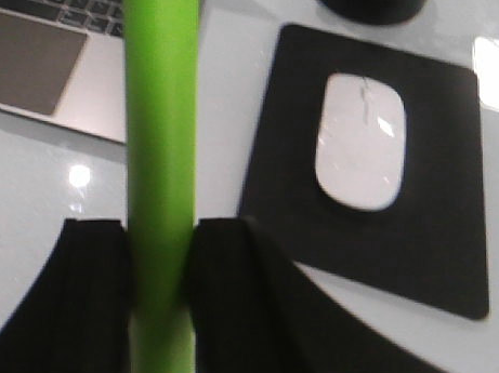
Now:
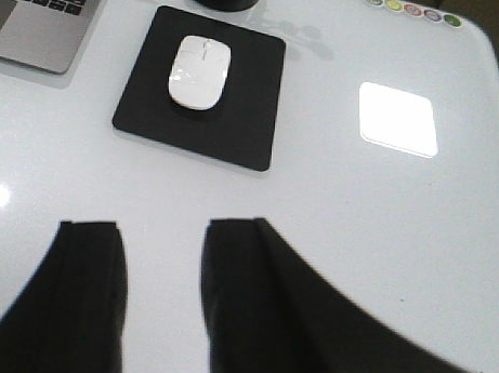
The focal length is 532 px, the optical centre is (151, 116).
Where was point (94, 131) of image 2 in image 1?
hidden
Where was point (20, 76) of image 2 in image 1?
[98, 154]
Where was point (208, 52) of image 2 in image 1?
[371, 108]
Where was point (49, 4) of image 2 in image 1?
hidden
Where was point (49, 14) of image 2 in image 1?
hidden
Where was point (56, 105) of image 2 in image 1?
hidden
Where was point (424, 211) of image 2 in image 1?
out of view
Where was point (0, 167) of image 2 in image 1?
hidden
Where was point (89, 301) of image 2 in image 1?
on the gripper
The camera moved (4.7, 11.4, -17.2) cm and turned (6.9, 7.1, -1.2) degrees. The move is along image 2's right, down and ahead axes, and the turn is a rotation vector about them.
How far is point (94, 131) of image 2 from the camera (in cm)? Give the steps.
Same point in image 1: hidden, so can't triangulate
Estimated depth ≈ 51.9 cm
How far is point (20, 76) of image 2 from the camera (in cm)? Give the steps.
Same point in image 1: (98, 154)
Lens distortion: small
Corrected for the turn = (98, 154) rotated by (-6.9, -7.1, 1.2) degrees = (27, 219)
Disparity in y = 219 - 76 = 143 px
Pixels from centre = 219 - 116 = 103 px
Depth = (focal length × move down - pixels from centre × move ahead) / disparity = (532 × 11.4 - 103 × (-17.2)) / 143 = (6064.8 - (-1771.6)) / 143 = 7836.4 / 143 = 54.8 cm
